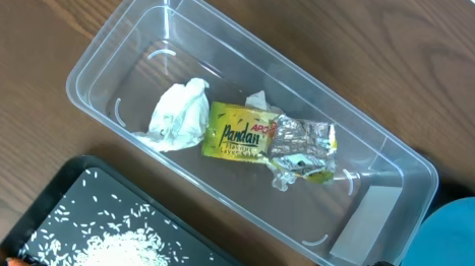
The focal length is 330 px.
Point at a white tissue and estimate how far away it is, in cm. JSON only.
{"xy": [179, 117], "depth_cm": 32.6}
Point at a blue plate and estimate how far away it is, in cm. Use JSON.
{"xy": [468, 254], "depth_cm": 40.5}
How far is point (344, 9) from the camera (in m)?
0.408
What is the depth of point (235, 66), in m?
0.339
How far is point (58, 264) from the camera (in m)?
0.334
